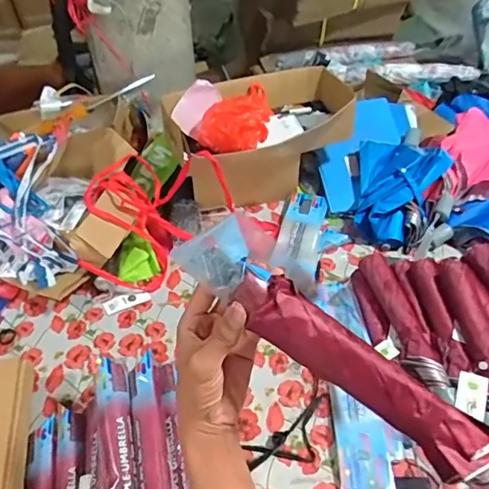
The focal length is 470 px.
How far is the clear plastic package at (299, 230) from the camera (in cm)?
104.0
